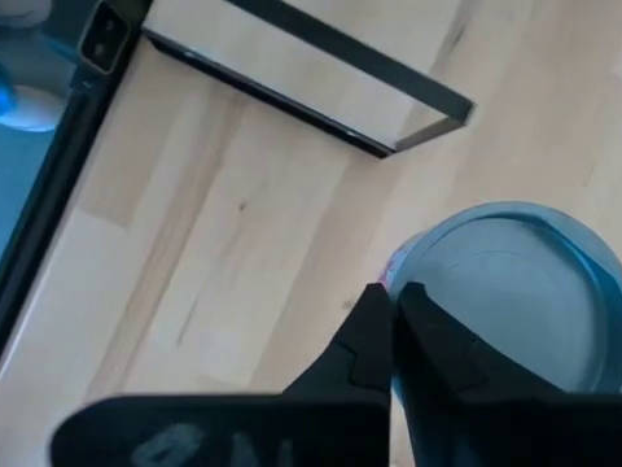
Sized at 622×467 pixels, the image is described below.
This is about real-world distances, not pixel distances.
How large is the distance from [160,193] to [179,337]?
0.121 meters

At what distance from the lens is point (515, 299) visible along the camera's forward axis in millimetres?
113

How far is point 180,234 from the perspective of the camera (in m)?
0.355

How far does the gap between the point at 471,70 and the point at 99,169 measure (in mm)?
321

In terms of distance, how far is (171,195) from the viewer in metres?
0.352

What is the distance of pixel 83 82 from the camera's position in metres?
0.335

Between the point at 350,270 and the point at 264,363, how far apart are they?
0.109 m

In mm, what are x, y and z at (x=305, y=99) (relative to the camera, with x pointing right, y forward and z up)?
(-4, 308, 98)

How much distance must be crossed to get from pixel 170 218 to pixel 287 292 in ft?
0.373

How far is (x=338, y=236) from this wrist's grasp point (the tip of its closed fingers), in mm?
253

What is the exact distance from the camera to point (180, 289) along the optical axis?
0.359 meters

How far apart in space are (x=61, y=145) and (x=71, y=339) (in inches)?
6.13

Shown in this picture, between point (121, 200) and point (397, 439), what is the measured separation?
317 mm

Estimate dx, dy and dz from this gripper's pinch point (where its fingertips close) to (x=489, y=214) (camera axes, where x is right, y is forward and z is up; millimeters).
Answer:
(28, 1, 23)

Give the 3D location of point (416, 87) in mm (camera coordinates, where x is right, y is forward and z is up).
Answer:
(45, 177, 63)

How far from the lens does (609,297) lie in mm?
105

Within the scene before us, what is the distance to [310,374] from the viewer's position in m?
0.062

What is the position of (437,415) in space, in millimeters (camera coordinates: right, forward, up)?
(20, 64, -28)

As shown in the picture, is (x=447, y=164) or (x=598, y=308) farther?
(x=447, y=164)

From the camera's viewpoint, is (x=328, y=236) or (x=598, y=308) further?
(x=328, y=236)

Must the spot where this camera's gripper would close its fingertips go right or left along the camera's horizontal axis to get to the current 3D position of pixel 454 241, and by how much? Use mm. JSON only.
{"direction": "right", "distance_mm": 20}

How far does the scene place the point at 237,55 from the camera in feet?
0.996

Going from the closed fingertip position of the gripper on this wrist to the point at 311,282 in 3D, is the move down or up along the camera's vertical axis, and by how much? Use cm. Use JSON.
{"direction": "down", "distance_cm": 2.4}

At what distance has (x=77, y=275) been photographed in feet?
1.164
